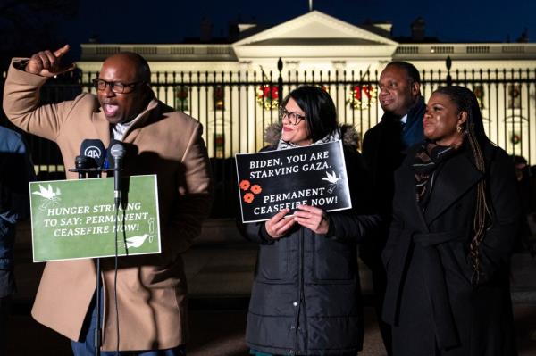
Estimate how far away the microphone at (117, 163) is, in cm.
245.3
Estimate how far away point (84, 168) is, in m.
2.500
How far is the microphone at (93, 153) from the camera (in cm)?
261.1
